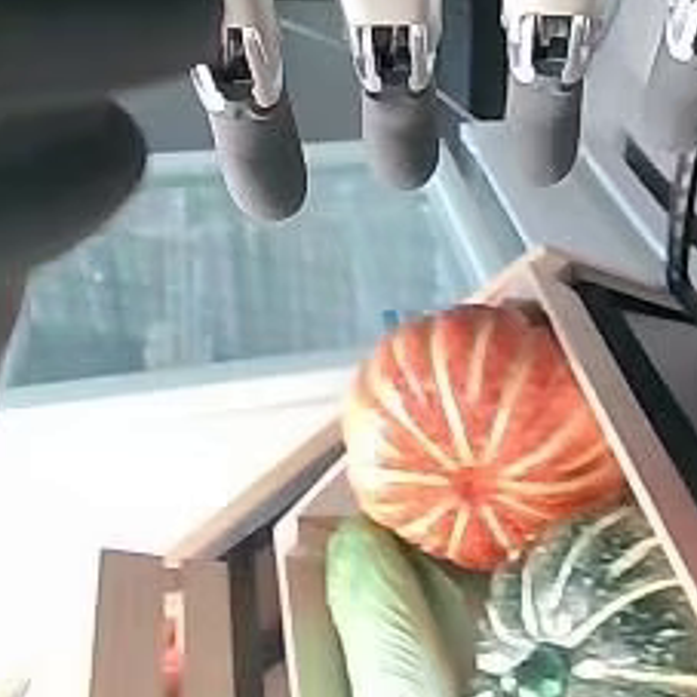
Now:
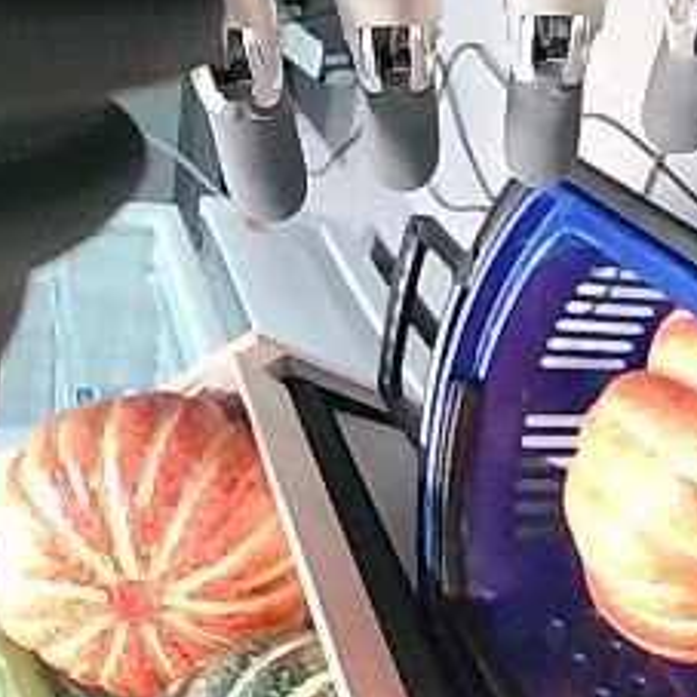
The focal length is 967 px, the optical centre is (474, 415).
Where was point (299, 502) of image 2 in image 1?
[605, 392]
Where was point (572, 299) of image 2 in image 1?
out of view
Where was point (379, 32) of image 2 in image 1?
on the gripper
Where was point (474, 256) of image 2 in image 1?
out of view
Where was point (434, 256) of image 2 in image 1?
out of view
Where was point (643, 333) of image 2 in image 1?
out of view
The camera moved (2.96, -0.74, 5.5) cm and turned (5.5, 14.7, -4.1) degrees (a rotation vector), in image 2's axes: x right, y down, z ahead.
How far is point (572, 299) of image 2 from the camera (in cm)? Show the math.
In image 1: out of view, so can't triangulate
Depth by eye ≈ 57.2 cm
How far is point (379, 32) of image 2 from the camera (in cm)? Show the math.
In image 1: it moves with the camera, so can't triangulate
Depth by eye ≈ 15.3 cm
